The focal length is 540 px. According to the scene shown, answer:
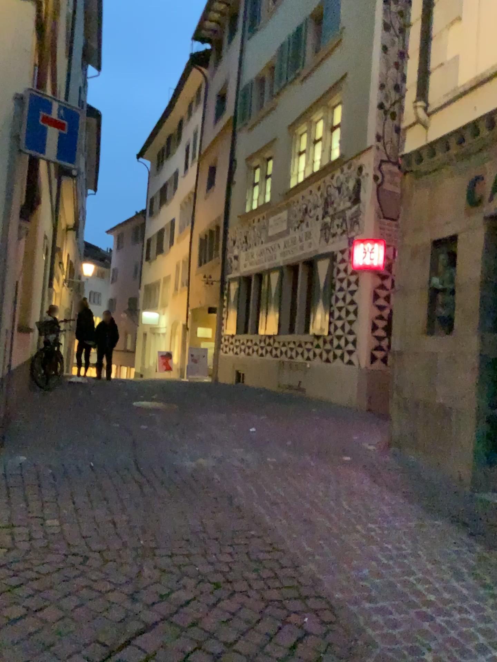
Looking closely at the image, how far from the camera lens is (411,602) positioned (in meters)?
2.89

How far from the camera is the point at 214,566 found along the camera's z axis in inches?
119

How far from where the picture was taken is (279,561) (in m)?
3.18

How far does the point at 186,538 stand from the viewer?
3.34 metres

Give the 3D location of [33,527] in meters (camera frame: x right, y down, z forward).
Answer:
(-1.26, 1.20, 3.20)

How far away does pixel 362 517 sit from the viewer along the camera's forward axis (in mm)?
4035

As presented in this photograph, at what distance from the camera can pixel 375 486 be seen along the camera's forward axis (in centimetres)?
477

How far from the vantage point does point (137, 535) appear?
328 centimetres

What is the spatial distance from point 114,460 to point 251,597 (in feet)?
7.68

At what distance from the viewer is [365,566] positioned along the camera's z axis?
10.7 feet

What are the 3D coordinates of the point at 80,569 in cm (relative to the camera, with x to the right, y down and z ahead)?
(-85, 125, 278)

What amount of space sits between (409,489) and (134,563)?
2.72m

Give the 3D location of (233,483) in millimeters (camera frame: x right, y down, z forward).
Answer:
(-121, 1332, 4531)

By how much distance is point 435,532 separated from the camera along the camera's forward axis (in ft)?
12.6
